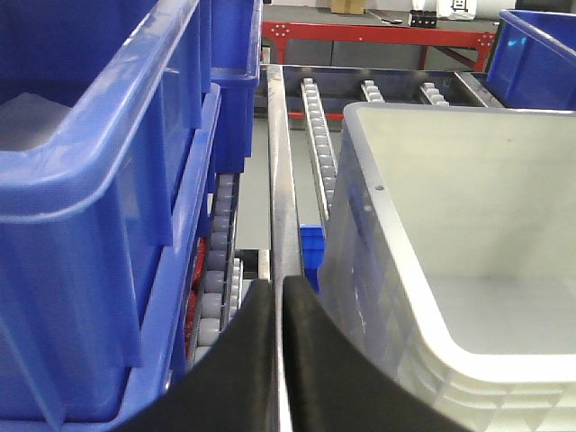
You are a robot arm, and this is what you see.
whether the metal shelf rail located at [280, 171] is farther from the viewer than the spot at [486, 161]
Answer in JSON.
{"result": true}

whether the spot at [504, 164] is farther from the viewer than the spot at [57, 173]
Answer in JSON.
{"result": true}

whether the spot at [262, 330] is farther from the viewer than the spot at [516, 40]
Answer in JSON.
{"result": false}

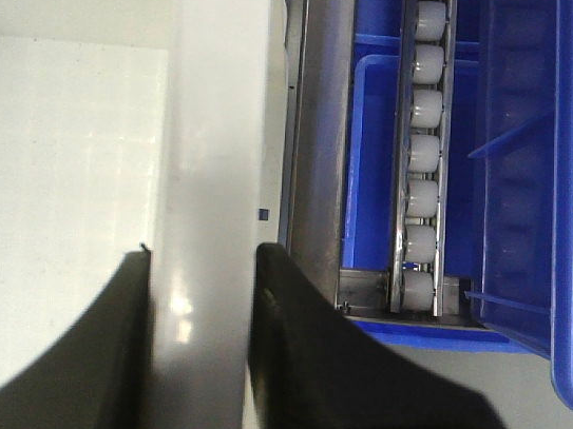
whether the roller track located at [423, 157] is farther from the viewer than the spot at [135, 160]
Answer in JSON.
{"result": true}

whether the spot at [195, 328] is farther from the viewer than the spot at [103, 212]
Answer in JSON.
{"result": false}

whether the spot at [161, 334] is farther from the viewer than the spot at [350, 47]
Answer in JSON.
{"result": false}

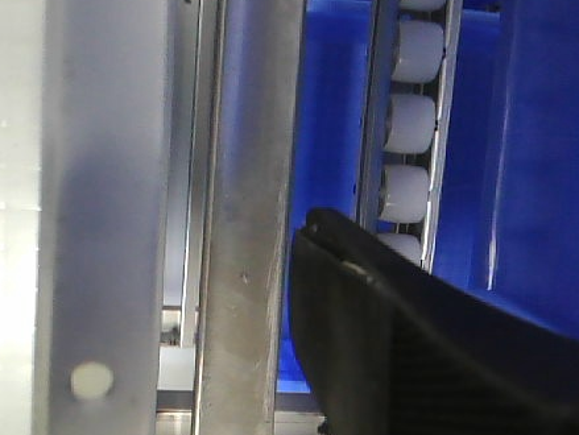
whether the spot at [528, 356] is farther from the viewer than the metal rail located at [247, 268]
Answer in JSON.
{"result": false}

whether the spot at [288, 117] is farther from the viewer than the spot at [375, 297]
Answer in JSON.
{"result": true}

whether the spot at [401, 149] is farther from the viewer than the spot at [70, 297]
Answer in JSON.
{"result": true}

